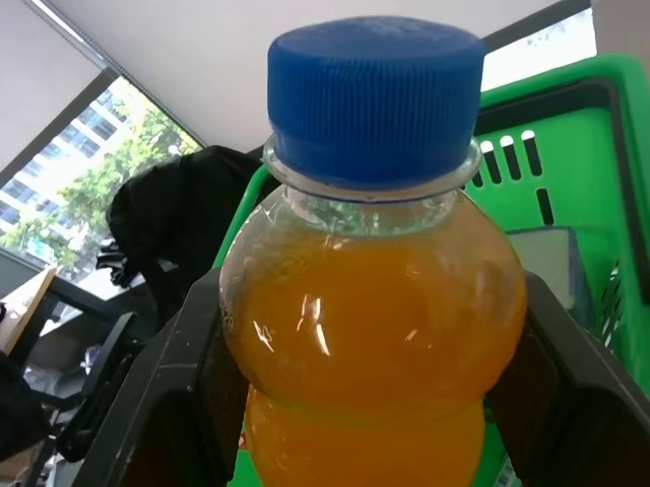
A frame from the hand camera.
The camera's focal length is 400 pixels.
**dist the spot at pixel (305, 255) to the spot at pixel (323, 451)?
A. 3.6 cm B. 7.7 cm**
A

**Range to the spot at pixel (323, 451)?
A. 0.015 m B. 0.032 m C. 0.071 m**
C

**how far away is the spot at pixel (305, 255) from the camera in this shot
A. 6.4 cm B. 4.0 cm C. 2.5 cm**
A

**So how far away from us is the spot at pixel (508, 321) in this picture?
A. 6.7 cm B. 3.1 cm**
A

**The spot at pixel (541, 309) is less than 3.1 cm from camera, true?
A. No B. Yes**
A

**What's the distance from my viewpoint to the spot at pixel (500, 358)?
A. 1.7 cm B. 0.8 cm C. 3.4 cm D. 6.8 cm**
D

